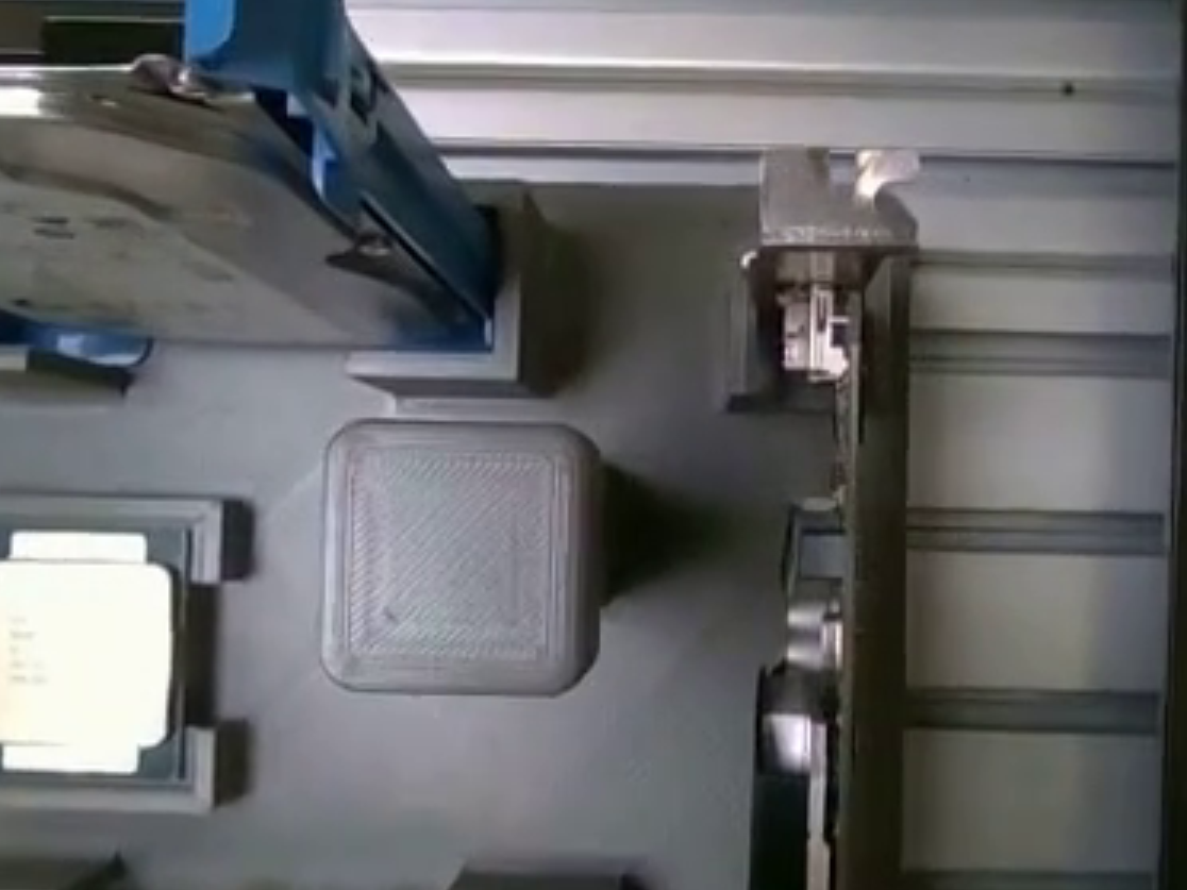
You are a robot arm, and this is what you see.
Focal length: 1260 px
Which way should I push the gpu to get it closer to the square processor chip at pixel column 81, row 652: left or right, from the camera's view?
[A] left [B] right
A
To move the gpu farther from the middle of the picture, which way would it have to go, left or right?
[A] right [B] left
A
Splitting the picture with one vertical line so the square processor chip at pixel column 81, row 652 and the grey square block at pixel column 461, row 559 land on different sides, which side gets the square processor chip at pixel column 81, row 652: right or left?
[A] left [B] right
A
With a depth crop keeping only points closer than some threshold, which of the gpu or the grey square block at pixel column 461, row 559 could be kept while the other is removed?
[A] the grey square block [B] the gpu
A
